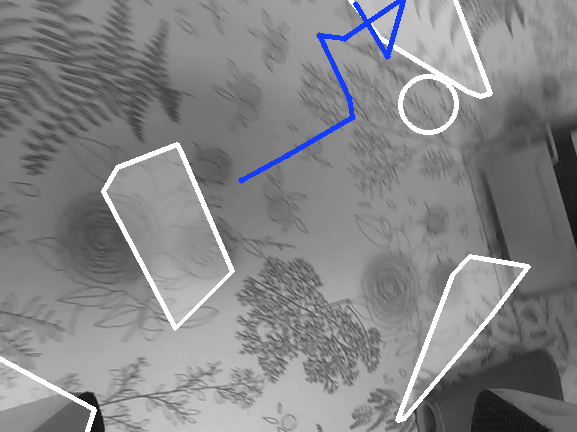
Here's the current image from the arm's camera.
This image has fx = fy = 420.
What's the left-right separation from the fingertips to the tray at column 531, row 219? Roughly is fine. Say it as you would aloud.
Right by fifteen centimetres.
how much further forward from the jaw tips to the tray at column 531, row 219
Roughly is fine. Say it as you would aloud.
Seventeen centimetres.
